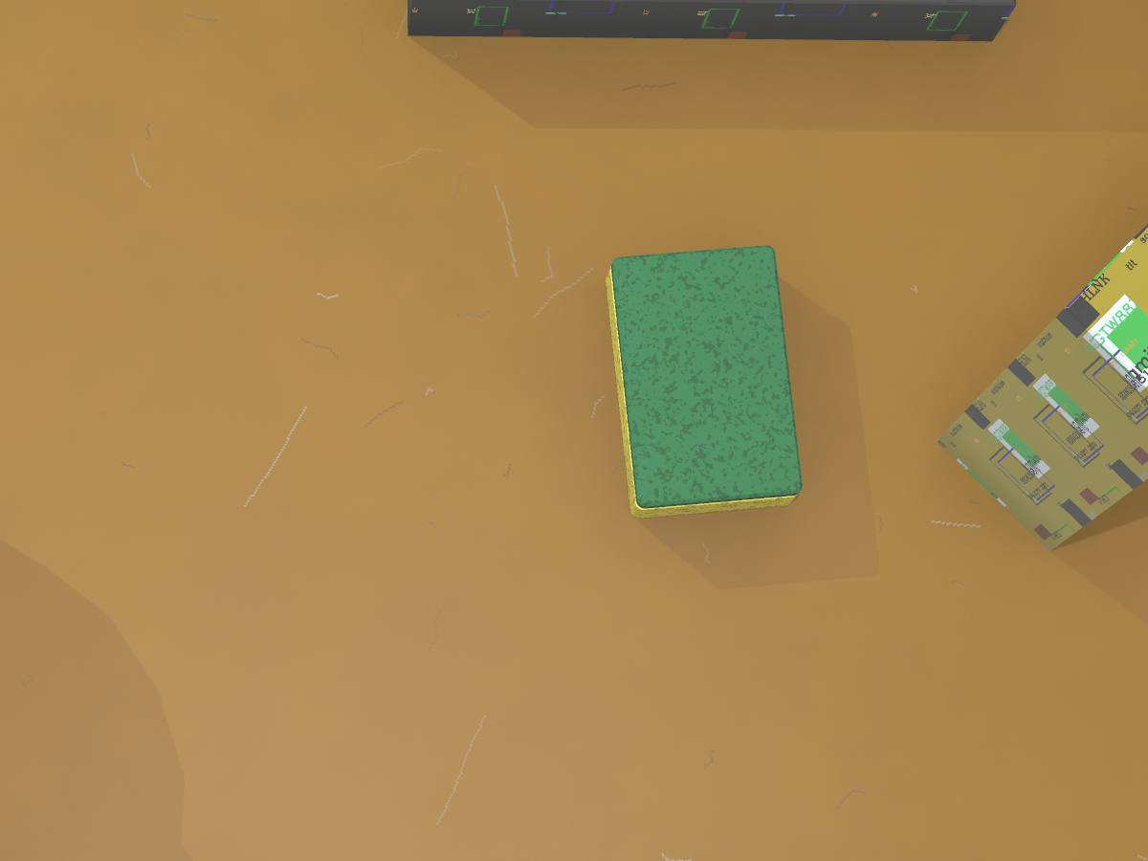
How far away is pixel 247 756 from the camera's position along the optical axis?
1215mm

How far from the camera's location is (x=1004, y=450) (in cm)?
120.7

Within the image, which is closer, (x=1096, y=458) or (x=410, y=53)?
(x=1096, y=458)

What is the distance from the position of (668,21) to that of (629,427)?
0.152 m

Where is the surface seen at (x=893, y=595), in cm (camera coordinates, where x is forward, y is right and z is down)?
(124.7, 11.4, 5.9)

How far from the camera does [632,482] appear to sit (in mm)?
1229

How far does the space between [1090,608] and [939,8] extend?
0.223 meters

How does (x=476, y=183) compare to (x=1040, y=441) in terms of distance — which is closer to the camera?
(x=1040, y=441)

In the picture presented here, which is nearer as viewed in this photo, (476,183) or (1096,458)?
(1096,458)

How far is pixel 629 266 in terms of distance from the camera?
4.053 ft

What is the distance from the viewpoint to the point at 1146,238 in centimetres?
106.5

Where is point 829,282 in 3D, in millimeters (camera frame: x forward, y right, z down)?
(1268, 93, -54)

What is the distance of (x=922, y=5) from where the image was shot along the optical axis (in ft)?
4.095

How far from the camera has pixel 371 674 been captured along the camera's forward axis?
1.225 metres

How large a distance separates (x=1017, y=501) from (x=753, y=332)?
0.367ft

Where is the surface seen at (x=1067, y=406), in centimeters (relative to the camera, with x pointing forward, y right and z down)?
(112.3, 15.9, -0.8)

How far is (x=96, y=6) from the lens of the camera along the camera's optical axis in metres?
1.265

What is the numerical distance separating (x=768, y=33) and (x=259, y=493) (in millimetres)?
252

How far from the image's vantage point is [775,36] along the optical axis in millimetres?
1281

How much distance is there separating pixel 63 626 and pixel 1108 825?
376mm

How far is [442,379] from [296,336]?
55mm
